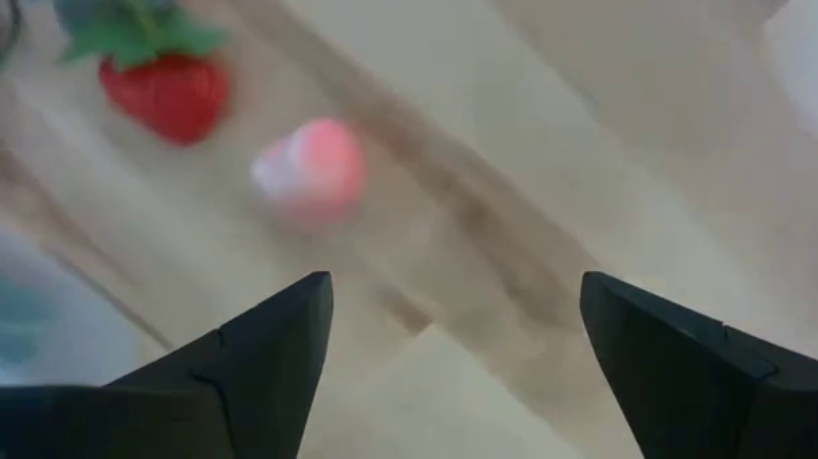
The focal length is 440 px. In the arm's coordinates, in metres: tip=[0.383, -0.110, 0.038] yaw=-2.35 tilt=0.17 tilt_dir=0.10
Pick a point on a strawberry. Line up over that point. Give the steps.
Strawberry: at (169, 90)
Spot straight below the gripper: (475, 239)
Gap right in the picture ≈ -0.086 m
Gap up in the picture ≈ 0.049 m
Picture right, in the arm's axes = (cos(yaw), sin(yaw)) = (cos(-2.35), sin(-2.35)) = (-0.703, -0.711)
Picture up, in the arm's axes = (-sin(yaw), cos(yaw)) = (0.711, -0.703)
Move = gap right × picture right + gap up × picture up = -0.086 × (-0.703, -0.711) + 0.049 × (0.711, -0.703) = (0.095, 0.027) m
Goal = tip + move = (0.383, -0.110) + (0.095, 0.027) = (0.478, -0.083) m
Distance to move = √(0.095² + 0.027²) = 0.099 m
Already lined up (within 0.02 m)? 0.099 ≥ 0.02, so no
